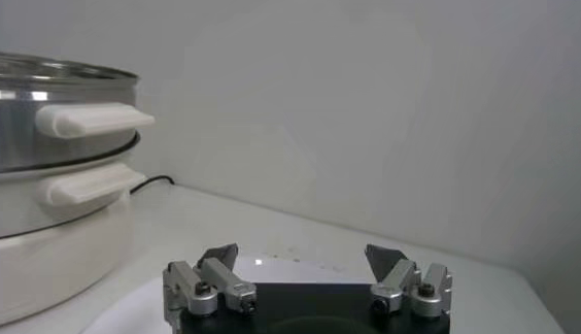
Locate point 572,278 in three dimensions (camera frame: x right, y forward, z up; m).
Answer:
(0.444, 0.530, -0.176)

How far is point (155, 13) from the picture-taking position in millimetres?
610

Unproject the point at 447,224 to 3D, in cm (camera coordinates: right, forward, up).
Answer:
(26.1, 56.0, -9.5)

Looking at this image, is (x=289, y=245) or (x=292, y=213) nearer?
(x=289, y=245)

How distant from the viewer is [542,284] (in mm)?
544

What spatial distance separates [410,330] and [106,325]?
0.872 feet

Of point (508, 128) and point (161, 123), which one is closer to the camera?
point (508, 128)

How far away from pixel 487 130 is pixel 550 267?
24.5cm

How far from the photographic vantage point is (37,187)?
0.27 meters

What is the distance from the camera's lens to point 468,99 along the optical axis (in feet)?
1.67

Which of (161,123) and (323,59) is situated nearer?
(323,59)

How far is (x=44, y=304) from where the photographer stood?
1.014ft

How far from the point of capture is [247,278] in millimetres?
394

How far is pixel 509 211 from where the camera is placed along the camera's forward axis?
530 mm

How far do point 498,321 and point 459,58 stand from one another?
0.36 metres

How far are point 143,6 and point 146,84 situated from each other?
5.40 inches

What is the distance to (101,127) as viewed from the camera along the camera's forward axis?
27.4 cm

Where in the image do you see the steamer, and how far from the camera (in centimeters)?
[25,175], 26.2 centimeters
